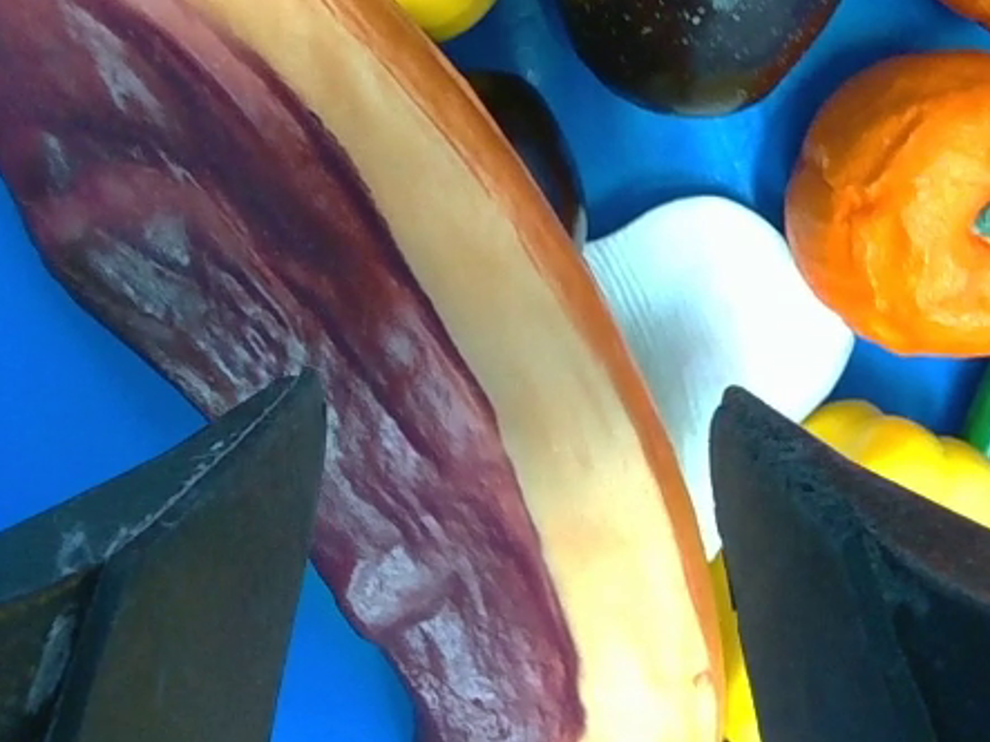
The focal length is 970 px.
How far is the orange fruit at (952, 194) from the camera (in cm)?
20.9
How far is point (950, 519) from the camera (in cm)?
9.3
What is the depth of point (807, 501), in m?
0.097
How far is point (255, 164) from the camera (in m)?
0.160
